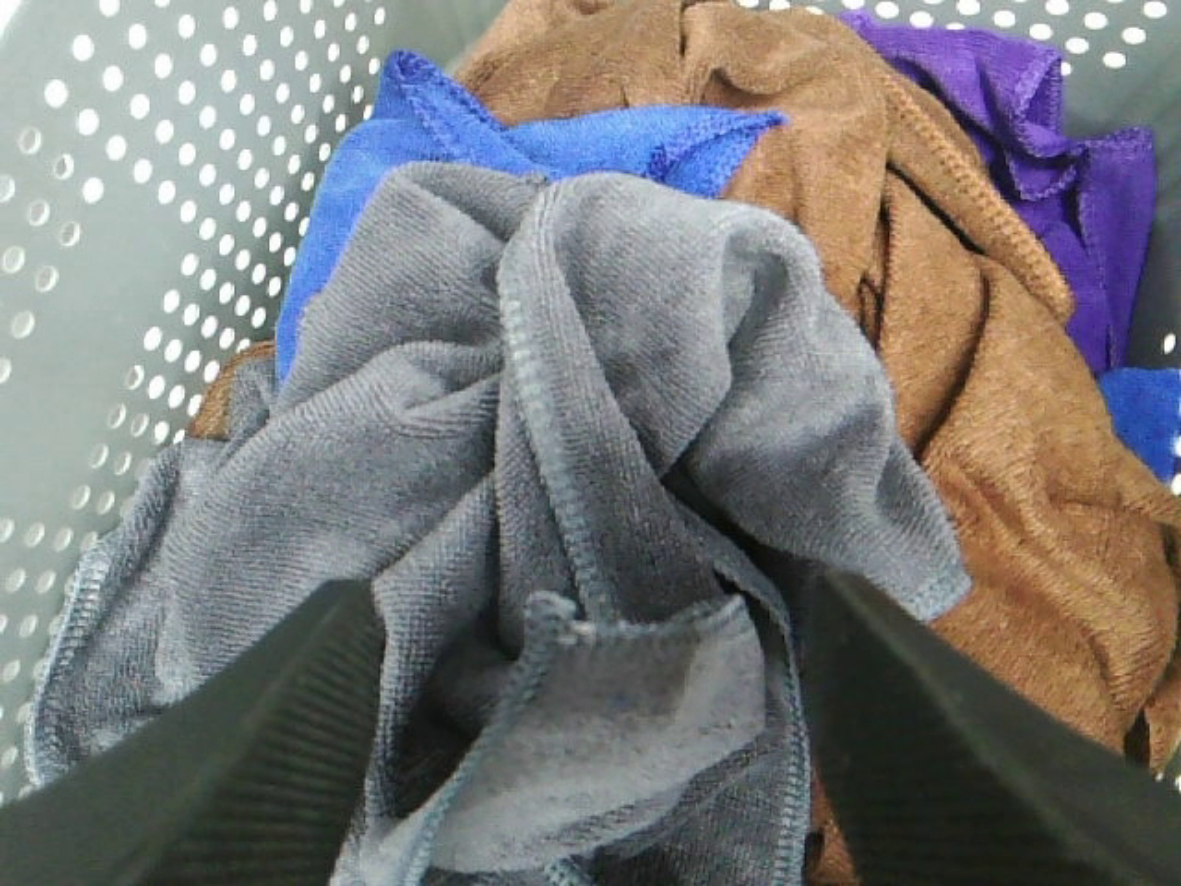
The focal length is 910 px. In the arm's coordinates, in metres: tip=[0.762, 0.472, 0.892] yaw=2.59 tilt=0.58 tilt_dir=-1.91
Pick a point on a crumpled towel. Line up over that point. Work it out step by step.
Crumpled towel: at (609, 370)
Where the gripper would land: (586, 642)
Gap right in the image ~ -0.003 m
Gap up in the image ~ 0.050 m
Image right, in the arm's axes = (cos(yaw), sin(yaw)) = (cos(2.59), sin(2.59)) = (-0.852, 0.524)
Image up, in the arm's axes = (-sin(yaw), cos(yaw)) = (-0.524, -0.852)
Move = gap right * image right + gap up * image up = -0.003 * (-0.852, 0.524) + 0.050 * (-0.524, -0.852) = (-0.024, -0.044) m
New position = tip + move = (0.762, 0.472) + (-0.024, -0.044) = (0.738, 0.428) m
Distance to move = sqrt((-0.024)**2 + (-0.044)**2) = 0.050 m
Lined up to begin with (within 0.02 m)? 0.050 >= 0.02, so no
